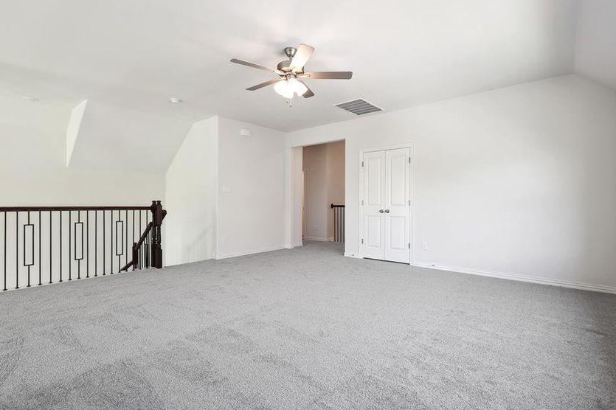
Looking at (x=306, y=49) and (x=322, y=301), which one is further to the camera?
(x=322, y=301)

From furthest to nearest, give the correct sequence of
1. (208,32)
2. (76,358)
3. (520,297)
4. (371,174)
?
(371,174) > (520,297) > (208,32) > (76,358)

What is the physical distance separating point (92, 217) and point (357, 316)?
21.0 ft

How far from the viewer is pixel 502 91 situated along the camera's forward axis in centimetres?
440

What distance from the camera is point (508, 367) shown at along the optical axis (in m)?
2.02

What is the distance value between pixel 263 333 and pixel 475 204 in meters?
3.78

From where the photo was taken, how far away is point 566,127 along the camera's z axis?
395 centimetres

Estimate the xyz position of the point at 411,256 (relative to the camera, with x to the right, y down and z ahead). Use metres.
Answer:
(1.80, 0.91, 5.28)

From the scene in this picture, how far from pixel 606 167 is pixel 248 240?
570cm

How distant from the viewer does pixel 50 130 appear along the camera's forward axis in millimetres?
5666

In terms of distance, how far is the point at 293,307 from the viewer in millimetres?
3149

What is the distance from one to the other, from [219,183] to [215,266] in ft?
5.30

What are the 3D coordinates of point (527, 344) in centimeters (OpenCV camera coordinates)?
(170, 108, 236)

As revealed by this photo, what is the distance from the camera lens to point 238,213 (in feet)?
20.3

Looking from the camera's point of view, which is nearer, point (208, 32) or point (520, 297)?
point (208, 32)

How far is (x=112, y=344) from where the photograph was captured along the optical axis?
90.2 inches

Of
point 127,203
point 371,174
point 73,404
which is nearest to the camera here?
point 73,404

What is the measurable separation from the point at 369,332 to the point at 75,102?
5778 millimetres

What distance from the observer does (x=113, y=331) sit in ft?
8.29

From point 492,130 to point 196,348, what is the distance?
4737mm

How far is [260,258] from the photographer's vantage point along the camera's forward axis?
5822 mm

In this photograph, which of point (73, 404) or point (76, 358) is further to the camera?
point (76, 358)

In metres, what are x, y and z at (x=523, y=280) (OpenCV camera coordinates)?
(3.00, 1.05, 4.23)
